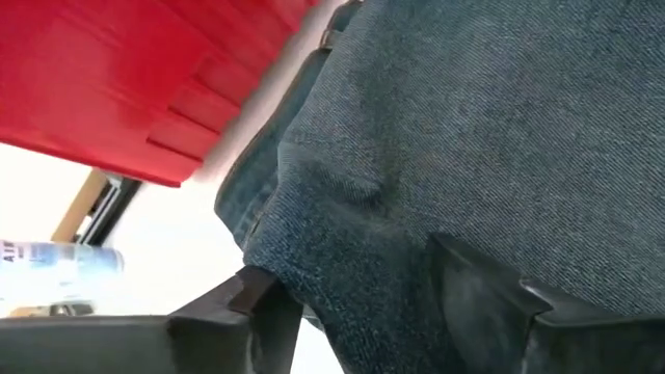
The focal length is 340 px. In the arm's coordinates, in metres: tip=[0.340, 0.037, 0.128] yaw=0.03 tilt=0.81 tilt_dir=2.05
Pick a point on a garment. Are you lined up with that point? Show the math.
Garment: pixel (474, 133)
Going straight down, the gripper lands at: (366, 248)
Error right in the picture ≈ 0.037 m
Error up in the picture ≈ 0.045 m
Picture right, in the arm's axes = (cos(yaw), sin(yaw)) = (cos(0.03), sin(0.03)) = (1.000, 0.030)
Picture up, in the arm's axes = (-sin(yaw), cos(yaw)) = (-0.030, 1.000)
Move = error right × picture right + error up × picture up = 0.037 × (1.000, 0.030) + 0.045 × (-0.030, 1.000) = (0.036, 0.046) m
Target = tip + move = (0.340, 0.037) + (0.036, 0.046) = (0.376, 0.083) m
Length of the move = √(0.036² + 0.046²) = 0.058 m
Lined up (within 0.02 m)? 0.058 ≥ 0.02, so no
